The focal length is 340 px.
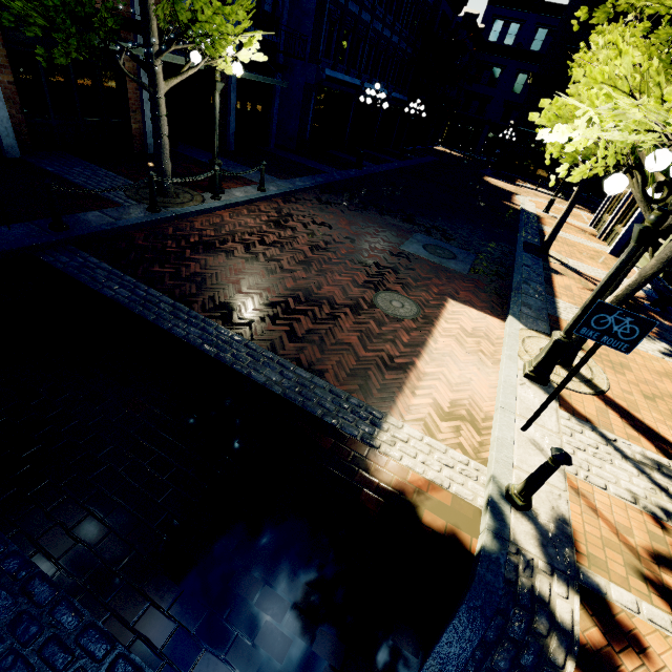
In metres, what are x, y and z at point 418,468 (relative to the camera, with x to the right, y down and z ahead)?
(0.96, 1.55, 3.92)

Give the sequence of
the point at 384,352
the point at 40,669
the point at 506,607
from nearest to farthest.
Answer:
the point at 40,669 → the point at 506,607 → the point at 384,352

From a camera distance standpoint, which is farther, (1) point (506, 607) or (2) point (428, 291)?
(2) point (428, 291)

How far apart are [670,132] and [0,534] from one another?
7.07 metres

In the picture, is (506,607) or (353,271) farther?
(353,271)

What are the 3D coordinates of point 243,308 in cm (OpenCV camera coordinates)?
(-158, -47, 571)

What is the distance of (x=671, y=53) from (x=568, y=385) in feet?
36.8

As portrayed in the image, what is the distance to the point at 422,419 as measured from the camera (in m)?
4.58

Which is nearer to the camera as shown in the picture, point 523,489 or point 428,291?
point 523,489

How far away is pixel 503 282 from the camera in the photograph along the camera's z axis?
9.45 metres

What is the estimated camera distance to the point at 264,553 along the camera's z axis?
2.89 m

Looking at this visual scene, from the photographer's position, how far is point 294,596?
2.70m

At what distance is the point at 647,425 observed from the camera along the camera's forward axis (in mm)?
5414

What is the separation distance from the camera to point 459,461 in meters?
4.14

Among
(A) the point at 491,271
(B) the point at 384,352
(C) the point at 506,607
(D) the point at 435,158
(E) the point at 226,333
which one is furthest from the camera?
(D) the point at 435,158

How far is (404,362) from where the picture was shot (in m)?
5.50

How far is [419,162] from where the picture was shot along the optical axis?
84.3ft

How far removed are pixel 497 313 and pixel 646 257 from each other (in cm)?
1076

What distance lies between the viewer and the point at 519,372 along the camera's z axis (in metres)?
5.77

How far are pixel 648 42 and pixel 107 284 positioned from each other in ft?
47.3

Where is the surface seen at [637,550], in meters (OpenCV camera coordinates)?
(3.24, 2.30, 3.61)

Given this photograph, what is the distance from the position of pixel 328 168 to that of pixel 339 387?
46.9ft

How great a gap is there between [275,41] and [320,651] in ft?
62.8
